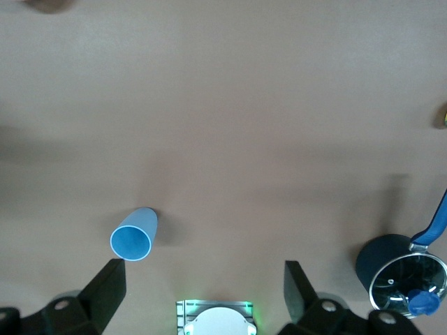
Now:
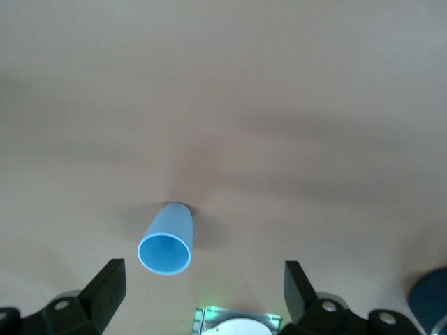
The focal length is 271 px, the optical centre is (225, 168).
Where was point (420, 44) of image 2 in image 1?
[297, 64]
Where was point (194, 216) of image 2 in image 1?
[159, 216]
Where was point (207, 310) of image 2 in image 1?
[187, 304]
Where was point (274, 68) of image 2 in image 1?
[197, 95]
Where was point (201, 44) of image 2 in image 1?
[142, 85]
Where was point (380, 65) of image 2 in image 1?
[273, 82]
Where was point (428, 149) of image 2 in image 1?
[329, 138]
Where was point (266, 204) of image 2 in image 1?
[215, 200]
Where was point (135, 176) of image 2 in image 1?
[110, 190]
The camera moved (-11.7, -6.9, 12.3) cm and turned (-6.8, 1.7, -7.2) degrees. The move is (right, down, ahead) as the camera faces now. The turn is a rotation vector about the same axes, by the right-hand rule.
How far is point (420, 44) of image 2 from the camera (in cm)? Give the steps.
Same point in image 1: (297, 64)
Lens distortion: small
With the camera's turn undone = (297, 64) rotated by (6.8, -1.7, 7.2) degrees = (307, 36)
Parallax in x = 307 - 420 = -113 px
Pixels from centre = 307 - 225 = 82 px
Depth = (focal length × move right - pixels from centre × move ahead) / parallax = (271 × (-11.7) - 82 × 12.3) / (-113) = (-3170.7 - 1008.6) / (-113) = -4179.3 / (-113) = 37.0 cm
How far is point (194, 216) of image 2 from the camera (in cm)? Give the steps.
Same point in image 1: (159, 216)
Lens distortion: small
With the camera's turn undone = (159, 216) rotated by (6.8, -1.7, 7.2) degrees = (148, 175)
Parallax in x = 148 - 194 = -46 px
Pixels from centre = 148 - 225 = -77 px
Depth = (focal length × move right - pixels from centre × move ahead) / parallax = (271 × (-11.7) - (-77) × 12.3) / (-46) = (-3170.7 - (-947.1)) / (-46) = -2223.6 / (-46) = 48.3 cm
